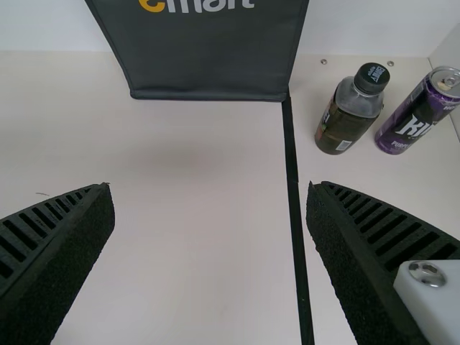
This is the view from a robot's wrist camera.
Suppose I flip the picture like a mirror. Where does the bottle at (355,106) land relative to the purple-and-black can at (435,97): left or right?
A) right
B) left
A

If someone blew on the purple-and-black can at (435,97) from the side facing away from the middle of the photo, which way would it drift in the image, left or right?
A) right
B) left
B

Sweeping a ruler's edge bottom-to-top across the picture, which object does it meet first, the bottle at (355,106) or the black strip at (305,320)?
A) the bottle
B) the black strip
B

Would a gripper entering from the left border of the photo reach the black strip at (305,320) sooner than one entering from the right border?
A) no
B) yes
A

